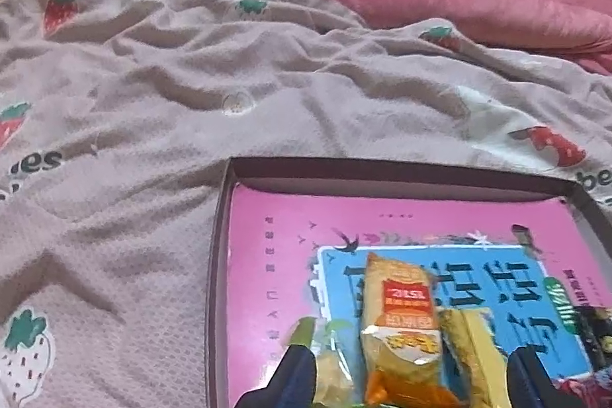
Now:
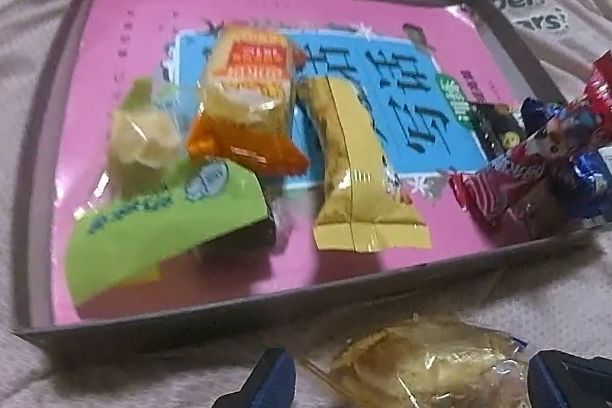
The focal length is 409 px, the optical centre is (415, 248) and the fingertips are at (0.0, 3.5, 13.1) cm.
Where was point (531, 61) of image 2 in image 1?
out of view
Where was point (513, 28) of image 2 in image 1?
[604, 214]
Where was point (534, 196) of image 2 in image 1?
out of view
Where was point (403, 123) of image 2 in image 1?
[521, 338]
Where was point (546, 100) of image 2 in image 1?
out of view
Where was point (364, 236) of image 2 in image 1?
out of view
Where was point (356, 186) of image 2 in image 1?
out of view
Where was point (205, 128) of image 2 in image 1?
[377, 380]
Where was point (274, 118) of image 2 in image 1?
[433, 371]
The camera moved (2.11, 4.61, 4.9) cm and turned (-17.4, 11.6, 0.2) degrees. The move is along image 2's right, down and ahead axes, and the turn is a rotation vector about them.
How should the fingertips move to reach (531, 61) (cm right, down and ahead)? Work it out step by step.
In image 1: out of view, so can't triangulate
Depth ≈ 27.5 cm
Right of the camera ≈ 8.7 cm
Down from the camera ≈ -14.1 cm
From the fingertips = (right, down, depth) − fingertips = (8.7, -14.1, 27.5) − (0.0, 3.5, 13.1) = (8.7, -17.6, 14.4) cm
Between the fingers? no
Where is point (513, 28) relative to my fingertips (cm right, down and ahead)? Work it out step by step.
In image 1: (604, 214)
Lens distortion: too large to triangulate
Depth ≈ 28.2 cm
Right of the camera ≈ 7.7 cm
Down from the camera ≈ -17.4 cm
From the fingertips = (right, down, depth) − fingertips = (7.7, -17.4, 28.2) − (0.0, 3.5, 13.1) = (7.7, -20.9, 15.1) cm
Between the fingers? no
